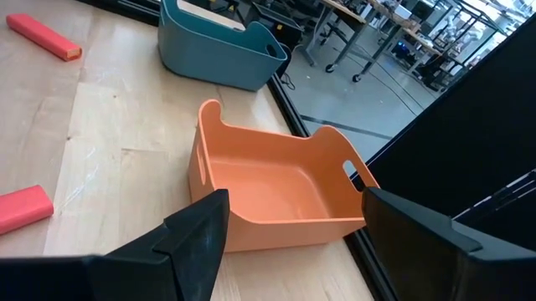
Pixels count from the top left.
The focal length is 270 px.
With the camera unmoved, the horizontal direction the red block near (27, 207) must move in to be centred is right.
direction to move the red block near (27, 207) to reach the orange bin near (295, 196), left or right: right
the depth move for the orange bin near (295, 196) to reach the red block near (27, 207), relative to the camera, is closer
